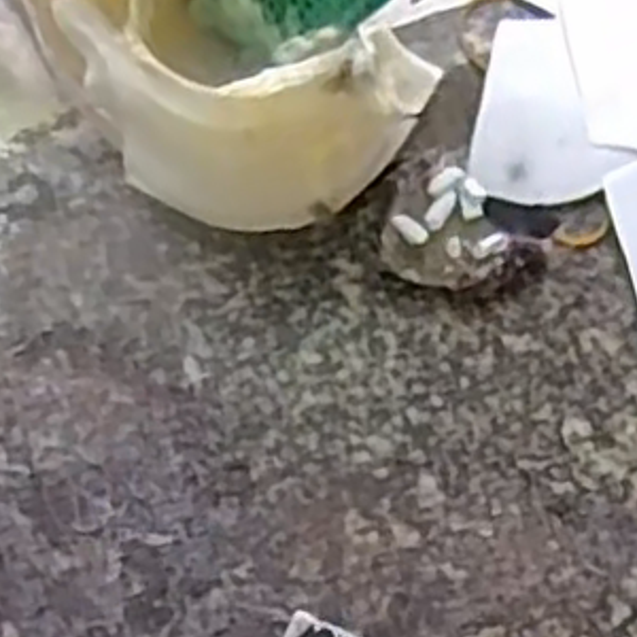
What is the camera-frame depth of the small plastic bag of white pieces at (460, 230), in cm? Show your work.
Edge pixels: (378, 241), (542, 241)
Real size across the view ≈ 5.1 cm
Size in the image = 542 − 378 = 164 px
Focal length ≈ 1270 px
Distance from the camera = focal length × real size ÷ size in the image = 1270 × 5.1 ÷ 164 = 39.5 cm
